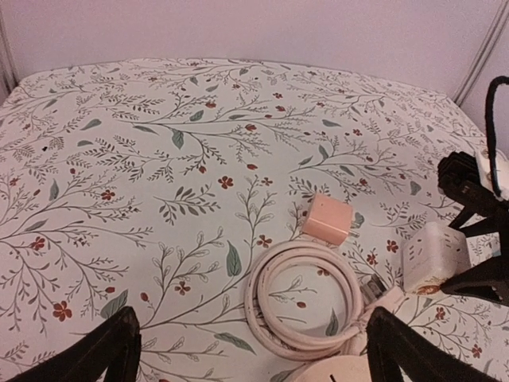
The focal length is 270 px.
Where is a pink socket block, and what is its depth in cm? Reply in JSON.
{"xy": [328, 223], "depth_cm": 24.4}
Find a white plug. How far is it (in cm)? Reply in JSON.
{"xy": [435, 255], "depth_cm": 20.1}
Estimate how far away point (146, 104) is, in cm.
36.4
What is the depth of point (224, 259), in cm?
23.4
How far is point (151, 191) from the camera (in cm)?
26.9
